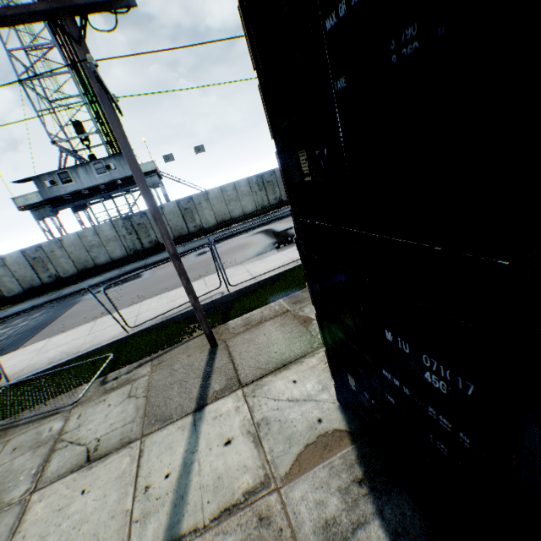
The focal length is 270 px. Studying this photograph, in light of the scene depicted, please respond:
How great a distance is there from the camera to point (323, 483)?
360cm

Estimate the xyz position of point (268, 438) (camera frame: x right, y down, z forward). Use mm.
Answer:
(-34, 2733, 4406)

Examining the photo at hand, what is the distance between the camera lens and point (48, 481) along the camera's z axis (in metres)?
4.86

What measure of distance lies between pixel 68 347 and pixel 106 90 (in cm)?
908

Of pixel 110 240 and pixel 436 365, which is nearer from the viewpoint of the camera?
pixel 436 365

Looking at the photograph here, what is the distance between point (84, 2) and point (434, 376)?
24.5ft

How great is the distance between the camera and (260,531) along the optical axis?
3.32 metres

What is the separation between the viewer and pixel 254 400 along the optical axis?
17.1 ft

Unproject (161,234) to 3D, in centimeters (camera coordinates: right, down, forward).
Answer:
(-246, -81, 608)

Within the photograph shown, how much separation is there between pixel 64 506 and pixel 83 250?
19.7m

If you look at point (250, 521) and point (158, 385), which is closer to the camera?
point (250, 521)

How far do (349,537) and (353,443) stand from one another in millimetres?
1079

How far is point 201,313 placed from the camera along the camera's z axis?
686 centimetres

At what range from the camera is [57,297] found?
58.1 feet

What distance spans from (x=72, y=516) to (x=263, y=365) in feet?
12.5

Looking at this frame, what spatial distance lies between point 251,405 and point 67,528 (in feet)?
10.3

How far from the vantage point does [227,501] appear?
147 inches

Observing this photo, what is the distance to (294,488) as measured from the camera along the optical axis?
3.64 meters

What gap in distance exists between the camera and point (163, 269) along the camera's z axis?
17.3 m

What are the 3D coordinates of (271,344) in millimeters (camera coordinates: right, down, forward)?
(31, 1817, 6645)

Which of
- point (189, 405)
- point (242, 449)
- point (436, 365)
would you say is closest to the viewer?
point (436, 365)

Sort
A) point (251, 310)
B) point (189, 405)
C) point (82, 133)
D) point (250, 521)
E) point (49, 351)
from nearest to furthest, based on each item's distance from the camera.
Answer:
1. point (250, 521)
2. point (189, 405)
3. point (251, 310)
4. point (49, 351)
5. point (82, 133)

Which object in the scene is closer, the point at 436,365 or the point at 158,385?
the point at 436,365
